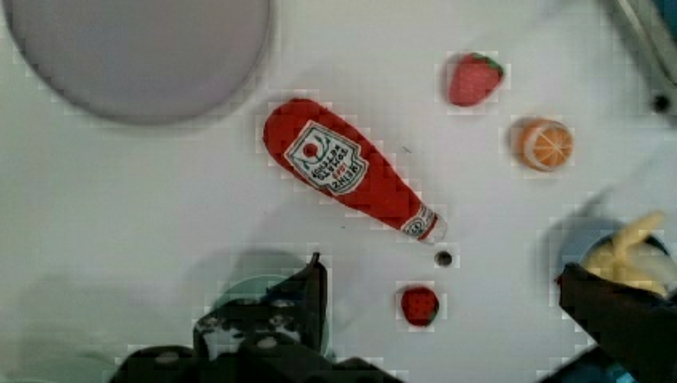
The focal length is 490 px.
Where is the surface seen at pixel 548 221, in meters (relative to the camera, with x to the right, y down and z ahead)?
(0.201, 0.032, 0.494)

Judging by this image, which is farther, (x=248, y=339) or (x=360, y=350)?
(x=360, y=350)

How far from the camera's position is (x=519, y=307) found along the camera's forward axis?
48.3 centimetres

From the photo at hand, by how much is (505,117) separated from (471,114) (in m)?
0.034

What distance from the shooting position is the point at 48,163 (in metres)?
0.493

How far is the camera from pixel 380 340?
0.492m

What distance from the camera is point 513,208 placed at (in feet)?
1.635

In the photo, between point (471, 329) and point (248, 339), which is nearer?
point (248, 339)

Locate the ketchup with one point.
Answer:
(347, 169)

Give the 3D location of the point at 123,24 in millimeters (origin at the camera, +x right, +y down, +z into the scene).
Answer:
(-205, -151, 453)

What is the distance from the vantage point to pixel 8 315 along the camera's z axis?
0.500 metres

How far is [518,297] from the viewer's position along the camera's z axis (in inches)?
19.10

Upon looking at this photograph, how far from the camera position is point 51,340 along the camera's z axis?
498mm

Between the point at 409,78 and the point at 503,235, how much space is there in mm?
184

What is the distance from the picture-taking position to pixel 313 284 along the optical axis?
135 millimetres

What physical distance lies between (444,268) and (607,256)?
0.160 meters

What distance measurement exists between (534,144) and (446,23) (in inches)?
5.99
